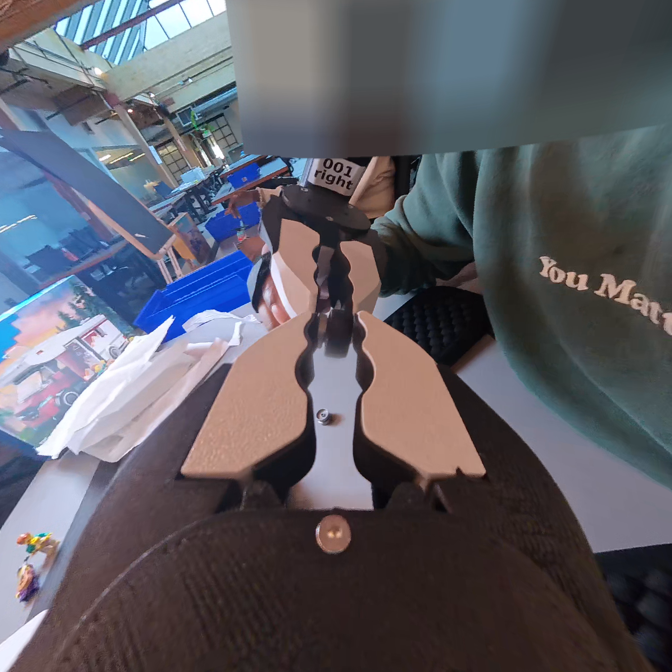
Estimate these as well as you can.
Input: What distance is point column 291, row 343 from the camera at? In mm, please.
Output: 104 mm
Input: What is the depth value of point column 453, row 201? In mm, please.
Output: 312 mm
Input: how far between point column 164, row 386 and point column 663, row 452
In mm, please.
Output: 627 mm
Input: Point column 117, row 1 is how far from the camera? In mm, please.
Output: 4279 mm
